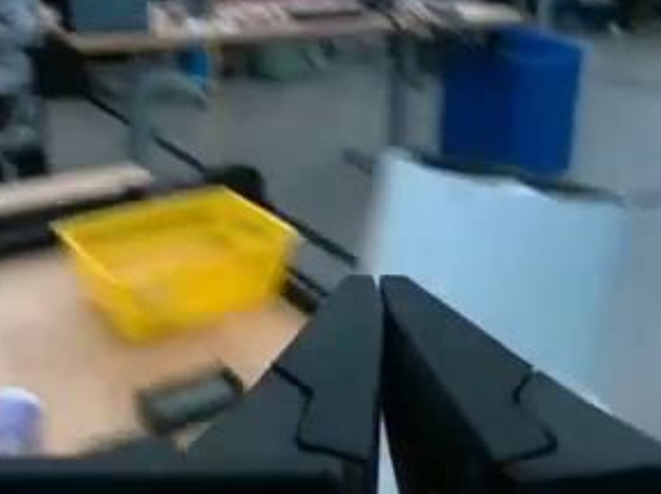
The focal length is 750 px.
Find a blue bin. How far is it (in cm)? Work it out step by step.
Position in the image: (511, 81)
Edges: (445, 90), (576, 105)
Size in pixels = √((576 - 445)² + (105 - 90)²) = 132 px
Actual size ≈ 54.1 cm
Distance from the camera = focal length · actual size / size in pixels = 750 · 54.1 / 132 = 307.4 cm
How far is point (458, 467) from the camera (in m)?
0.067
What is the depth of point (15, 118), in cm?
217.9
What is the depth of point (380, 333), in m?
0.084
